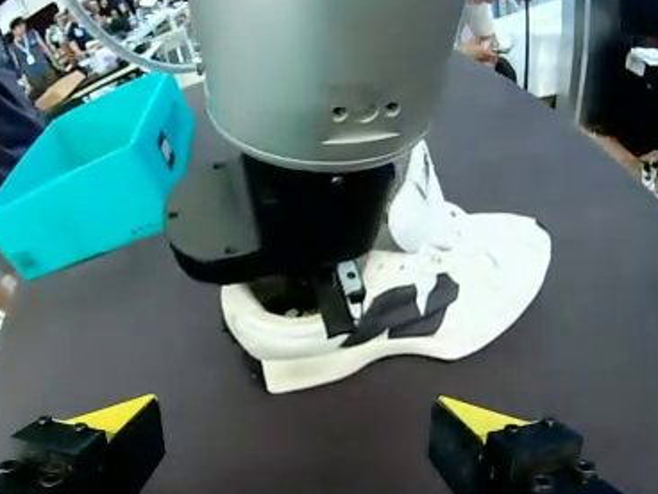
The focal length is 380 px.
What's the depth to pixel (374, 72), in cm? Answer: roughly 10.0 cm
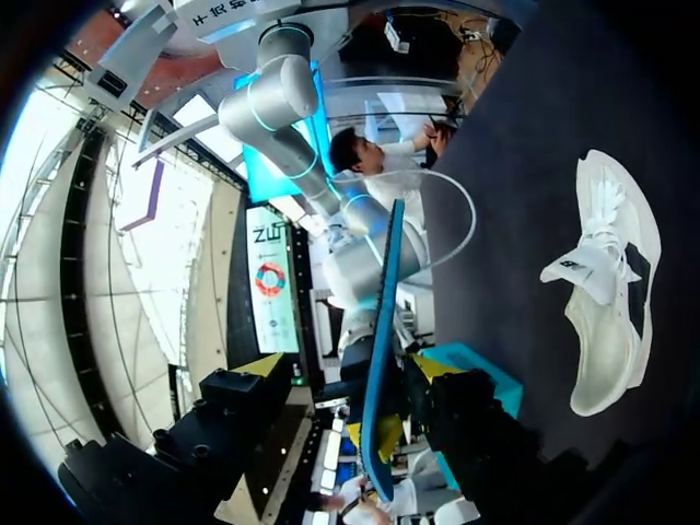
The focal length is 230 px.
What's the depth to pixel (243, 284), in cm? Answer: roughly 645.5 cm
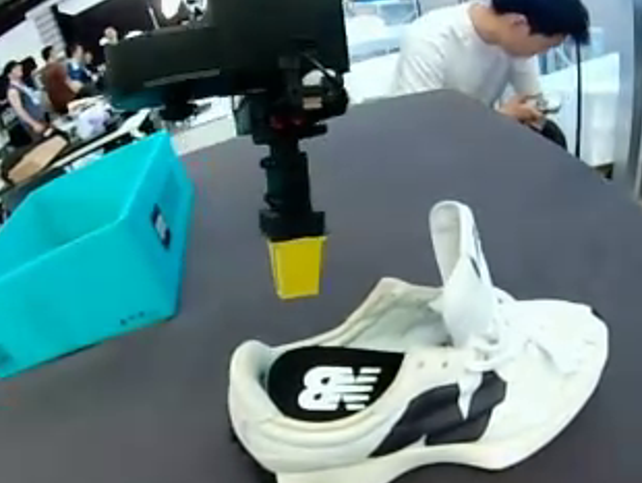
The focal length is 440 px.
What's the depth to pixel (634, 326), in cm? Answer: roughly 33.8 cm
